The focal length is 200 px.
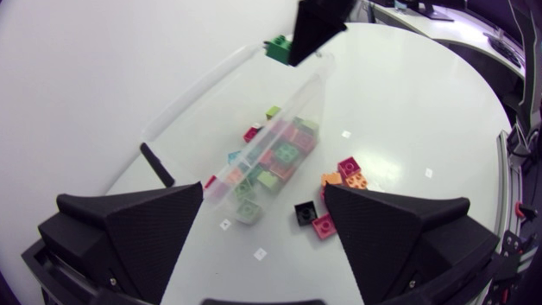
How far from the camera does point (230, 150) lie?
15.86 inches

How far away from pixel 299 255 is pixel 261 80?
339 mm

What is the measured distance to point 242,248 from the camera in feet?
0.983

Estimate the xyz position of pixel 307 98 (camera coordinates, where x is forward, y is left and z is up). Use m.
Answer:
(0.227, -0.045, 0.064)

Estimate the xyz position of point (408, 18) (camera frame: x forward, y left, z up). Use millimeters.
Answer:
(710, -807, 738)

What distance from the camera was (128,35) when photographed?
0.337 m

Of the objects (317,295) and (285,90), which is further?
(285,90)

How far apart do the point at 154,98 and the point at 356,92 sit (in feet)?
1.849

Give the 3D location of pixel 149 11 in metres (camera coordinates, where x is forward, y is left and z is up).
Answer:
(0.346, 0.324, 0.371)

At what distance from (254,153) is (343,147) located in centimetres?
24.0

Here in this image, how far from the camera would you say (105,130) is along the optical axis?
0.397 metres

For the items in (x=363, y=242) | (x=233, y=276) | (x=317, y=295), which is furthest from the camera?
(x=233, y=276)

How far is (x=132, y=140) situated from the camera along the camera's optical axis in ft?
1.571

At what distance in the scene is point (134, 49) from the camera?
1.218 feet

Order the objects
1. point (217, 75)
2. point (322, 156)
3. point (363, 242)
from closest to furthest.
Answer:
point (363, 242) → point (217, 75) → point (322, 156)

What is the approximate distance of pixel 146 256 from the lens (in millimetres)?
50

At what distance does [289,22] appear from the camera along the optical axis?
77.0cm

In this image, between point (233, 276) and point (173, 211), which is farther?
point (233, 276)

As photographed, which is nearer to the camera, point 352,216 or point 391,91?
point 352,216

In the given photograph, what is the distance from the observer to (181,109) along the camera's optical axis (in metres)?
0.290

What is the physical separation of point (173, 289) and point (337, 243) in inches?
11.94

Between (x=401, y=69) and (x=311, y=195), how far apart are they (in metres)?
0.486

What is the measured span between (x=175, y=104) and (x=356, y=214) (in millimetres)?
296
